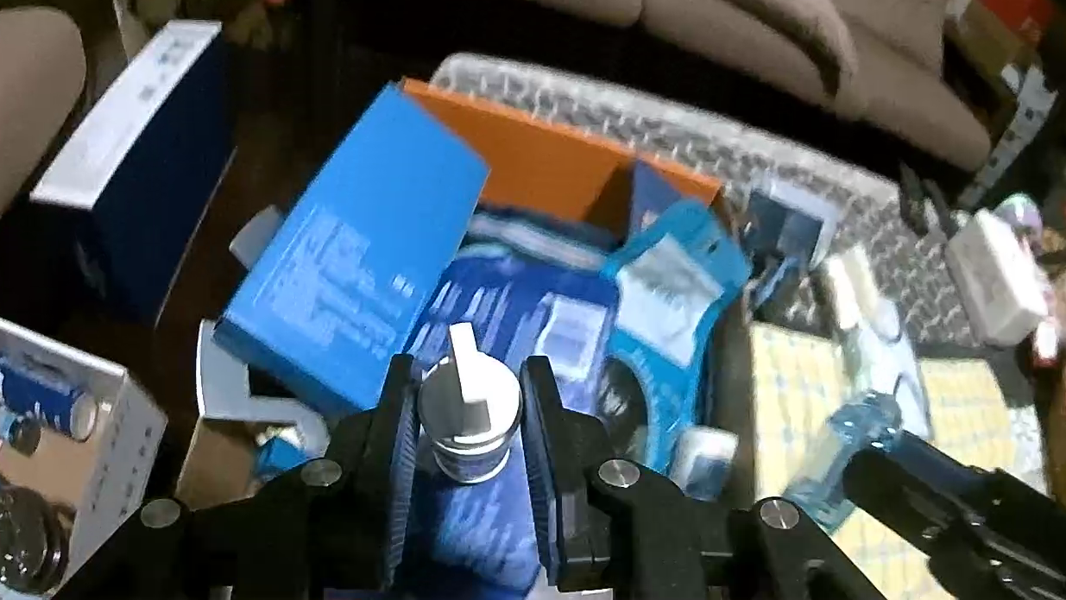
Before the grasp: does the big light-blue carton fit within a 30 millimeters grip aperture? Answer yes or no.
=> No.
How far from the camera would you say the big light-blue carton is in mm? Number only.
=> 206
